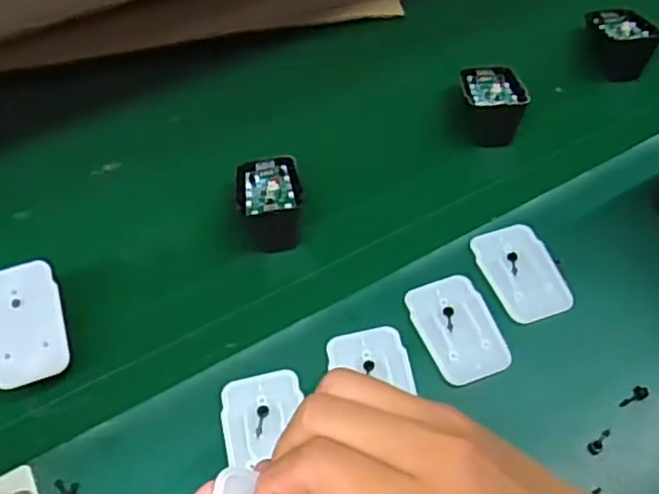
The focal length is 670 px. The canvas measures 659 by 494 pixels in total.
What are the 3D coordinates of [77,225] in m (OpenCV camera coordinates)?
(-0.178, -0.015, 0.482)

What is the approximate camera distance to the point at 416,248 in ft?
1.442

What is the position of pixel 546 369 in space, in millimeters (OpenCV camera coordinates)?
(127, 72, 381)

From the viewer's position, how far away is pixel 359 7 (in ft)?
1.984

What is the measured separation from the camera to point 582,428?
0.361 meters

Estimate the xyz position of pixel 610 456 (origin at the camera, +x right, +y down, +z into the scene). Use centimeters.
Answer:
(15.0, 11.2, 34.8)

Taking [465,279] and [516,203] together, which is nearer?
[465,279]

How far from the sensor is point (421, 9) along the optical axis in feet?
1.961

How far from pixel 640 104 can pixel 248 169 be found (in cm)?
31.8

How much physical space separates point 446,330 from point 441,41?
0.287m

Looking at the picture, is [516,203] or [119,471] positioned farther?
[516,203]

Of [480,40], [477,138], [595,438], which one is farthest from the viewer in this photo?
[480,40]

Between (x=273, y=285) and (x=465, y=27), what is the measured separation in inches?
11.89

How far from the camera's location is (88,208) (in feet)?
1.611

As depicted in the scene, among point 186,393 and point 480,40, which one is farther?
point 480,40

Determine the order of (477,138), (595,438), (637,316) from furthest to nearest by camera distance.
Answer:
(477,138)
(637,316)
(595,438)

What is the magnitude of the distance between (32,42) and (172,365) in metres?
0.342

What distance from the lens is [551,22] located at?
572mm

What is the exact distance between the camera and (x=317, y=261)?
0.445m

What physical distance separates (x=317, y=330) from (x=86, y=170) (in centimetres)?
23.0

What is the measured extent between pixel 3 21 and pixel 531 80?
0.456 meters

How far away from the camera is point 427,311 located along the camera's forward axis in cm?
40.4

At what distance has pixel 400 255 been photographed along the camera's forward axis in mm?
436
